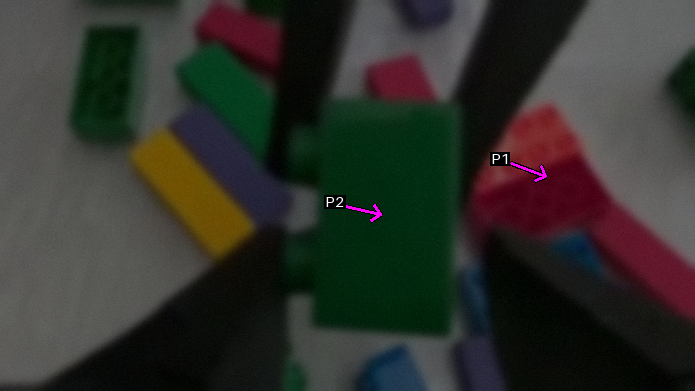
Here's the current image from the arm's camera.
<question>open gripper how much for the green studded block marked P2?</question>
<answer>Approximately 20 mm</answer>
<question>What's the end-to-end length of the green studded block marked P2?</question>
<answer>Approximately 34 mm</answer>
